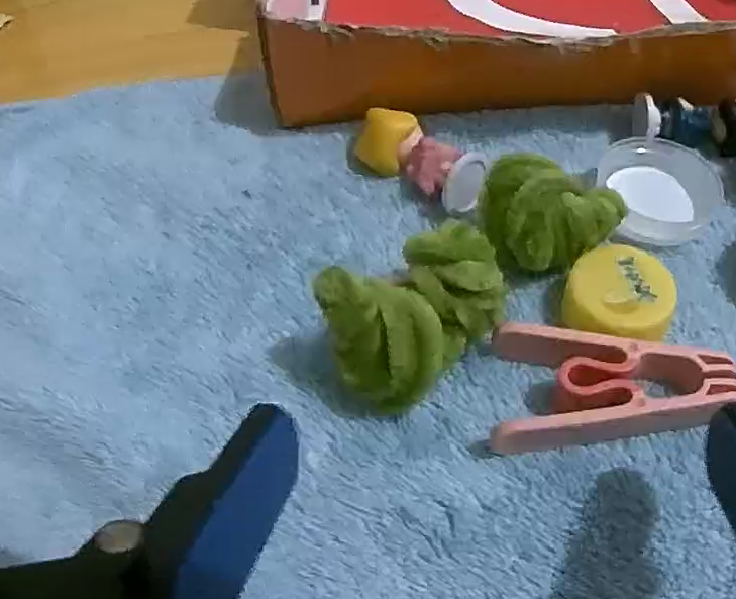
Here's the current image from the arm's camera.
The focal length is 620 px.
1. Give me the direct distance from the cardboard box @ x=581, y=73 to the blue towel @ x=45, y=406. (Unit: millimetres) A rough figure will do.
200 mm
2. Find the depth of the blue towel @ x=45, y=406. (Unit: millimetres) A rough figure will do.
160 mm
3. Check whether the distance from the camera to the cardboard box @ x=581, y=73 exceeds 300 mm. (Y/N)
N
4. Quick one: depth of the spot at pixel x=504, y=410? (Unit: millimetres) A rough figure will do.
145 mm
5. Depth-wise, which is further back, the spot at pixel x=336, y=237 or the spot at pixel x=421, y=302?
the spot at pixel x=336, y=237
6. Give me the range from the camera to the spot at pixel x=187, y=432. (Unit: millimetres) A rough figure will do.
152 mm
